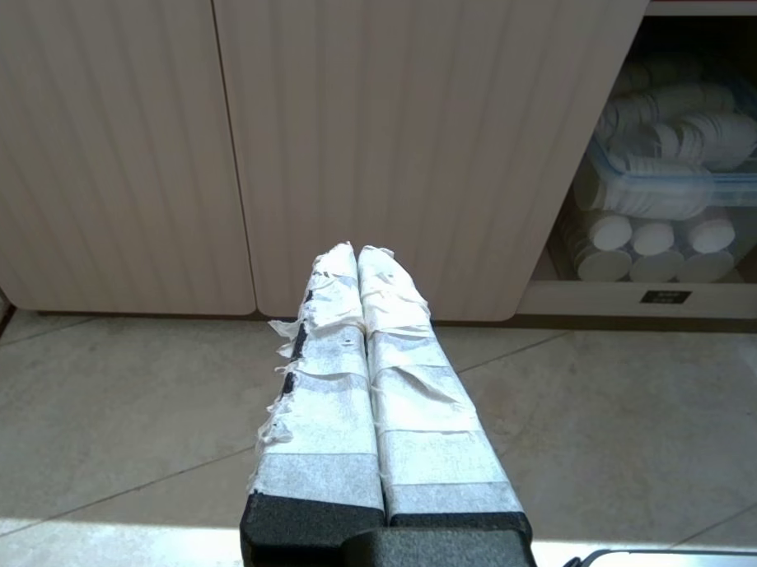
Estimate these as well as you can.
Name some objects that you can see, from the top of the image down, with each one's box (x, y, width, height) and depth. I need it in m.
white paper cup: [702, 84, 34, 28], 0.873 m
white paper cup: [652, 123, 28, 35], 0.799 m
white paper cup: [572, 157, 33, 54], 0.804 m
white paper cup: [681, 207, 55, 46], 0.799 m
white paper cup: [582, 211, 51, 39], 0.813 m
white paper cup: [631, 220, 44, 36], 0.820 m
white paper cup: [629, 249, 56, 33], 0.860 m
white paper cup: [576, 249, 56, 33], 0.866 m
white paper cup: [676, 251, 59, 32], 0.857 m

